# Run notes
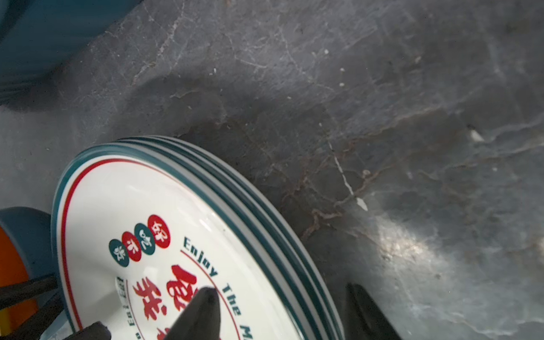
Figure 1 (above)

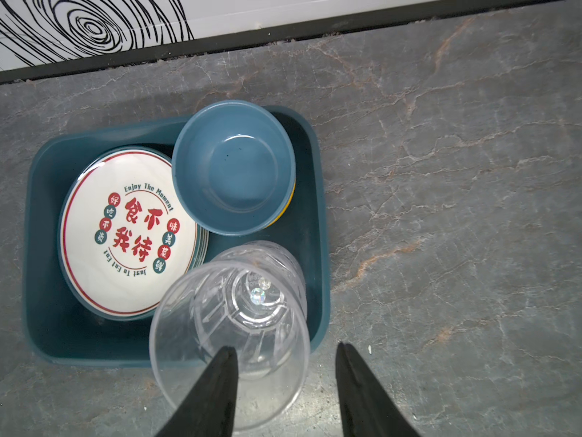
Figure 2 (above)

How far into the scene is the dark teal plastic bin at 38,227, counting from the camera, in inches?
11.5 inches
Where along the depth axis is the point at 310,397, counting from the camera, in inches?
11.8 inches
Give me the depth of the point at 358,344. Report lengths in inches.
11.8 inches
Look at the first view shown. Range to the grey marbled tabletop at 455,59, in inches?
3.6 inches
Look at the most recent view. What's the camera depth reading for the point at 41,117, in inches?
15.0 inches
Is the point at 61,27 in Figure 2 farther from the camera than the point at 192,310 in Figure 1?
Yes
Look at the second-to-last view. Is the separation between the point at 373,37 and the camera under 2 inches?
No
